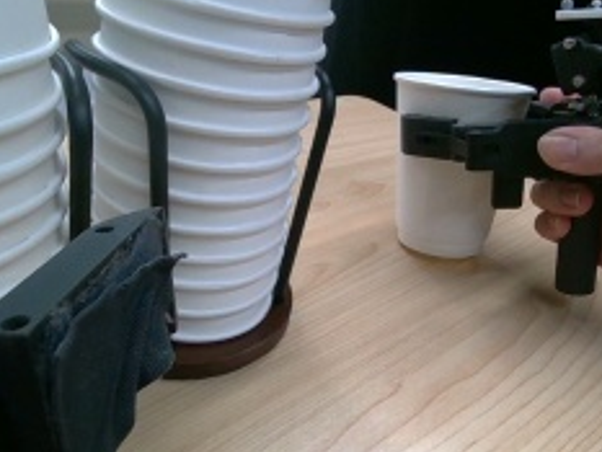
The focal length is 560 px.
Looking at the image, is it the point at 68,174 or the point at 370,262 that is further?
the point at 370,262

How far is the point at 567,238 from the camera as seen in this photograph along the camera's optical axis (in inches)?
12.37

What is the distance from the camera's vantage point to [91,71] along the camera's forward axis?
0.672 feet

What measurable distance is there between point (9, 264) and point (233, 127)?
8.4cm

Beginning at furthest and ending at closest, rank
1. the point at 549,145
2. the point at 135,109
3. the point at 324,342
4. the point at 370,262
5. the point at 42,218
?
the point at 370,262
the point at 324,342
the point at 549,145
the point at 135,109
the point at 42,218

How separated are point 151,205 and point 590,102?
0.739ft

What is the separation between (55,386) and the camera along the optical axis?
0.07m

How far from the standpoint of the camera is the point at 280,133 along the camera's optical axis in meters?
0.22

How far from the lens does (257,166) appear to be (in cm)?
22.0

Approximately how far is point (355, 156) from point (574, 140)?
26.8cm

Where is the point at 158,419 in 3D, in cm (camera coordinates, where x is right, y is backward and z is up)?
(-5.6, -23.2, -7.8)

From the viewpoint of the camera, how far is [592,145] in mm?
254

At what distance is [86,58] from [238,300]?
116 millimetres

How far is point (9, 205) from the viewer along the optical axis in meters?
0.16

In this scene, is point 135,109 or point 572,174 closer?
point 135,109

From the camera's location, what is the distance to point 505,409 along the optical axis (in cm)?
26.2

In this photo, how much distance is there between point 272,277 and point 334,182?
196mm

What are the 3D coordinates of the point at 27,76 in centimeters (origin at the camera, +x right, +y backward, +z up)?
(-7.3, -15.8, 4.0)

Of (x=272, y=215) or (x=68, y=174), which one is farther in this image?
(x=272, y=215)

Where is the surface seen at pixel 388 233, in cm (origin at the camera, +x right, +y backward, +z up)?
(6.3, -39.5, -0.6)

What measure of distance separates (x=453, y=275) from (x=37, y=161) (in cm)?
26.4

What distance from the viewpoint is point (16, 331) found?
65 millimetres

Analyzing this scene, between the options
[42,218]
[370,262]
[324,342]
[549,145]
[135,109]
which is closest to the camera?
[42,218]
